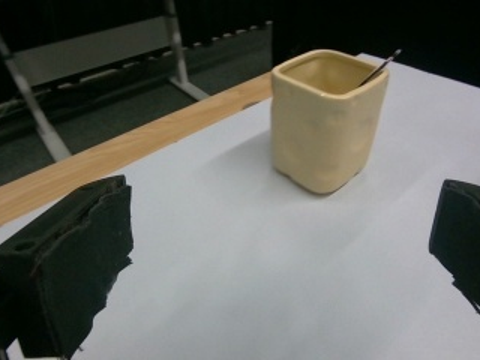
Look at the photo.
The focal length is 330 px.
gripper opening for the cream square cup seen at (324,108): 9.9 centimetres
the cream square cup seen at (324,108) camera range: 25.7 centimetres
